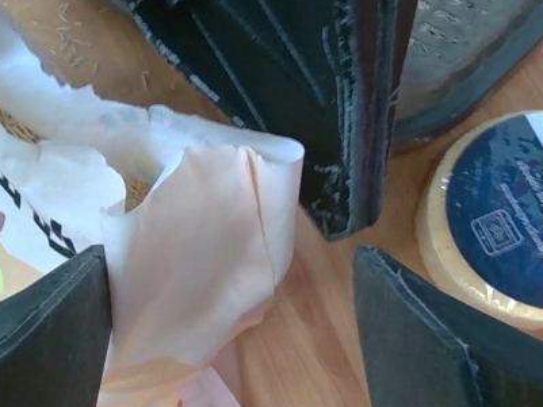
* **sensor-to-surface at (182,49) distance (inches):** 5.7
* **nearer the camera, the surface at (293,304) or the surface at (163,192):** surface at (163,192)
* **estimated 3D distance, the surface at (182,49) to the surface at (163,192) (inches):** 1.5
* **the surface at (347,135) → the surface at (27,307) length (inches):** 3.0
* **range to the surface at (347,135) (inches):** 5.2
* **the surface at (88,195) depth (inches):** 5.8
